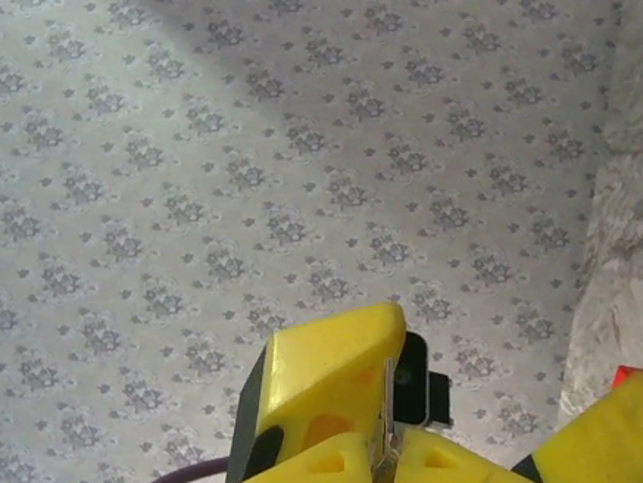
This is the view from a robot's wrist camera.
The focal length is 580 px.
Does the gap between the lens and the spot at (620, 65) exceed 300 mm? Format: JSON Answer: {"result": true}
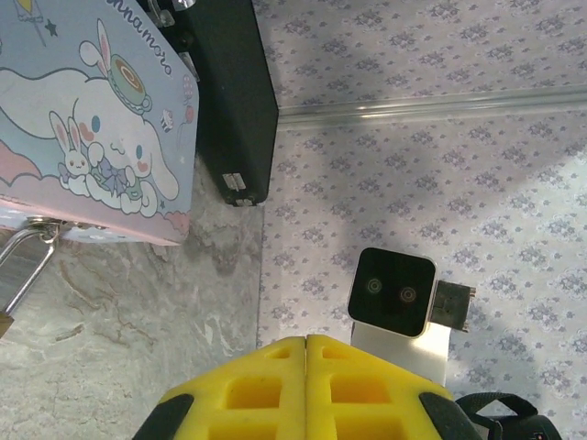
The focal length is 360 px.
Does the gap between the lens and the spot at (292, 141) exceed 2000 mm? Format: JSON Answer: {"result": false}
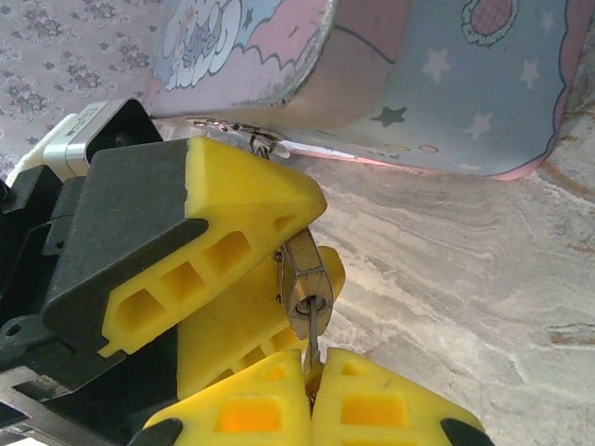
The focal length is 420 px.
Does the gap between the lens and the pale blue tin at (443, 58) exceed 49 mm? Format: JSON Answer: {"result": true}
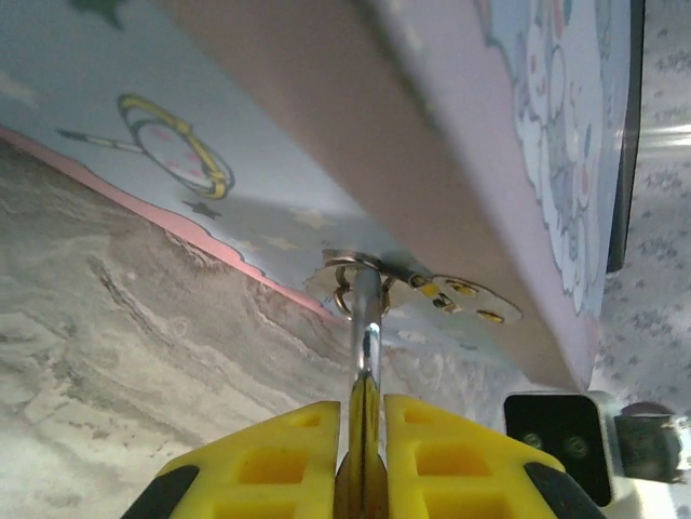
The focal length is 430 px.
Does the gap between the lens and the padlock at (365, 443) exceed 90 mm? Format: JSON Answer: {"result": false}
